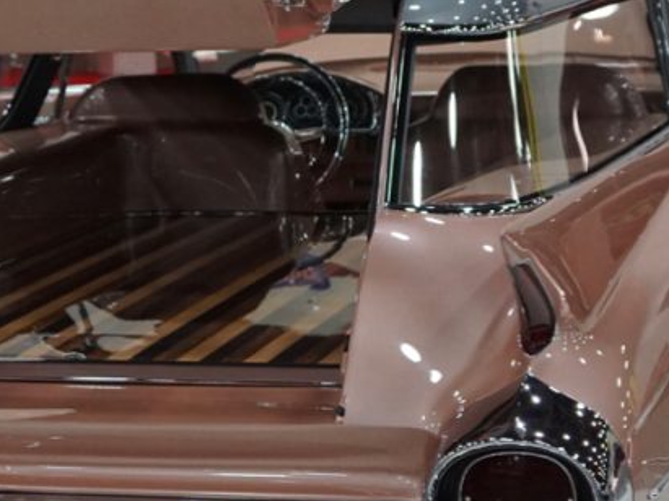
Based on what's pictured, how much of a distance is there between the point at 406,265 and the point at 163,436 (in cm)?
44

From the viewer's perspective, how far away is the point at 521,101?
11.3 ft

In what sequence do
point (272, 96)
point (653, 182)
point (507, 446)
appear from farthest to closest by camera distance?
point (272, 96) → point (653, 182) → point (507, 446)

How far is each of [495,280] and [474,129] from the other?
501 mm

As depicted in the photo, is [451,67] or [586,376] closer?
[586,376]

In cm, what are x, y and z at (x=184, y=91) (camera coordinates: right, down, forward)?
(-37, -39, 492)

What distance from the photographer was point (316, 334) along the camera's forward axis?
12.0ft

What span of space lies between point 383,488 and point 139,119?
2240 millimetres

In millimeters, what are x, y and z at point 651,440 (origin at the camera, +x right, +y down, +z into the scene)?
(465, 278, 2909)

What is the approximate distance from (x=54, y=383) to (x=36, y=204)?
1355 mm

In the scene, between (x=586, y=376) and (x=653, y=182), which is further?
(x=653, y=182)

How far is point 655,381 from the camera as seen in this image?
2944 mm

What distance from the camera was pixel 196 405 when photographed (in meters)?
3.03

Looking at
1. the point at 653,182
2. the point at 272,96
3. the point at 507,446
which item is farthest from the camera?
the point at 272,96

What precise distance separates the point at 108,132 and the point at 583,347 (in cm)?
222

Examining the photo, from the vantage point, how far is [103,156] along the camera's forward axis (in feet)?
15.8

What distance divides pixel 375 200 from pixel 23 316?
1.01 meters

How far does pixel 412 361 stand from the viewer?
286cm

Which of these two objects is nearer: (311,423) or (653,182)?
(311,423)

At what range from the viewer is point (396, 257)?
9.69 ft

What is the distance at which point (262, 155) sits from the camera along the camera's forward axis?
191 inches

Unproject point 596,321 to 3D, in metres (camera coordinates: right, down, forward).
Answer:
(0.38, 0.10, 2.91)

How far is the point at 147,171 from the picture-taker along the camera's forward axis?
4890 millimetres
